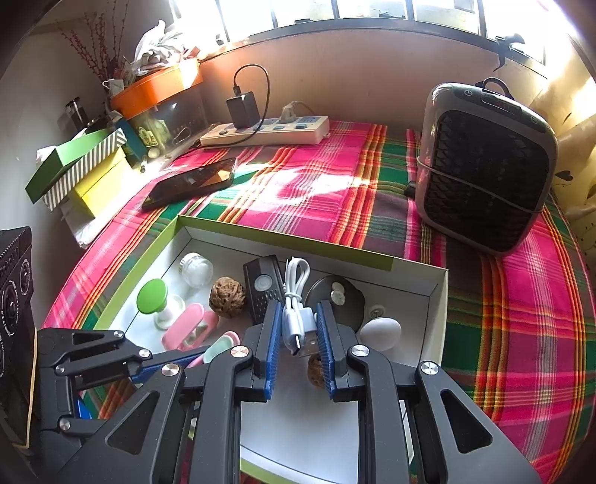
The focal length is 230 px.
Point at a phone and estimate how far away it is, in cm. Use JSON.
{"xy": [214, 177], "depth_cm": 29.7}
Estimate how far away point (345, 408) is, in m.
0.113
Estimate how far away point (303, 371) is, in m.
0.133
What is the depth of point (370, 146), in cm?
31.0
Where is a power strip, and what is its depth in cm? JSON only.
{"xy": [307, 130], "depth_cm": 32.0}
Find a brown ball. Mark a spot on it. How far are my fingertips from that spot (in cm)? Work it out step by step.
Where the fingertips would meet: pixel (298, 313), depth: about 12.9 cm
Brown ball: pixel (228, 295), depth: about 15.0 cm
Forward = object depth - fingertip depth = 15.0 - 12.9 = 2.1 cm
Right of the fingertips: about -4.7 cm
Down from the fingertips: about -0.6 cm
Straight-line distance = sqrt(forward^2 + right^2 + down^2) = sqrt(2.1^2 + (-4.7)^2 + (-0.6)^2) = 5.2 cm
